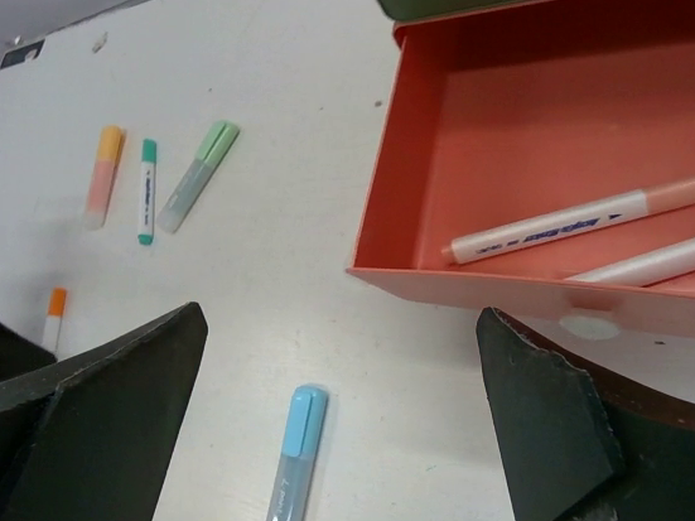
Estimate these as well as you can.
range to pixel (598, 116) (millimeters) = 233
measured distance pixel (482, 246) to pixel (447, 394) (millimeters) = 113
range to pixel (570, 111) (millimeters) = 240
